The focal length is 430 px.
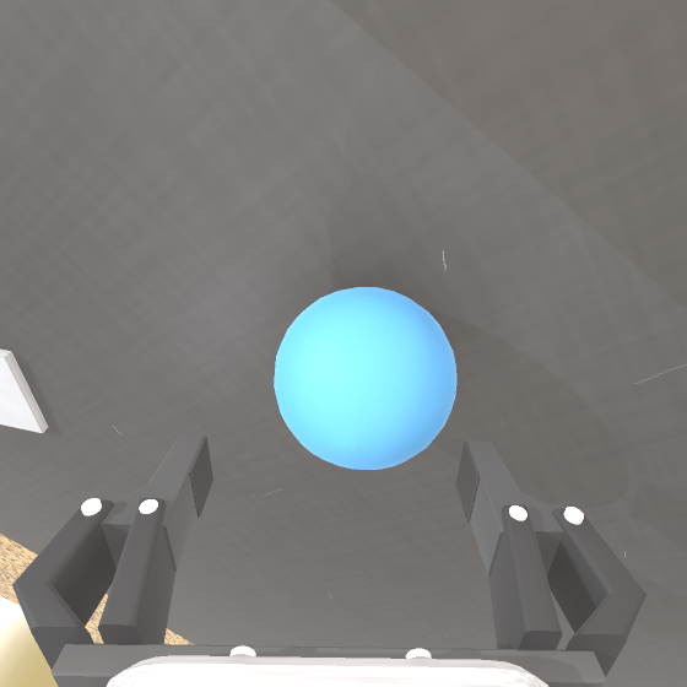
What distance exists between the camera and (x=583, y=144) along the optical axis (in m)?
0.133

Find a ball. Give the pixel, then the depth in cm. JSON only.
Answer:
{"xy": [364, 378], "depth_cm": 12.8}

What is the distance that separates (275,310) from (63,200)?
9.6 cm

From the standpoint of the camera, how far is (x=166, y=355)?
221mm

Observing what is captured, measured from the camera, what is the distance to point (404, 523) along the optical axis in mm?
277

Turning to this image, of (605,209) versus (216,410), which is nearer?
(605,209)

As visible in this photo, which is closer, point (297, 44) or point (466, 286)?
point (297, 44)

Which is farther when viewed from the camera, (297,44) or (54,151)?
(54,151)

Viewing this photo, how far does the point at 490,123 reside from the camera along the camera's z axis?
13.4cm

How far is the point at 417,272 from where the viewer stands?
169 mm

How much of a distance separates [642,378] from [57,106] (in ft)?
0.814

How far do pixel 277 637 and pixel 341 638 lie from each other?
0.073 m

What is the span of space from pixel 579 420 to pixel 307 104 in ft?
0.577

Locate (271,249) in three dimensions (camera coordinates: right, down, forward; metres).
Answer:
(-0.029, -0.038, 0.174)

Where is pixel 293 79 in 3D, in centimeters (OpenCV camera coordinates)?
(-1.6, -8.3, 13.6)

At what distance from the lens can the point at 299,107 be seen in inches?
5.53

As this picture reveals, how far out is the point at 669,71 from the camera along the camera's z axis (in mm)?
119

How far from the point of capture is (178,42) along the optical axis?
0.135m
